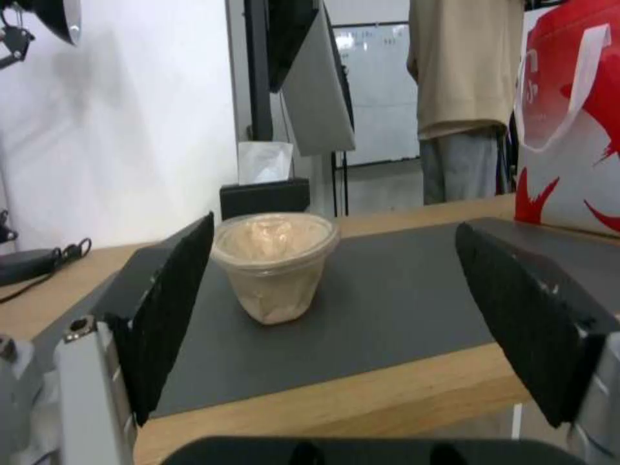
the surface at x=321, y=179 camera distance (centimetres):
307.3
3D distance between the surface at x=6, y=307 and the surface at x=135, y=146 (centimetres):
39.7
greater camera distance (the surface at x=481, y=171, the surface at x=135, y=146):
surface at x=481, y=171
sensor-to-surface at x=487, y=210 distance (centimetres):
77.3
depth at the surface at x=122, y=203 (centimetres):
78.9
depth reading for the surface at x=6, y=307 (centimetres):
46.8
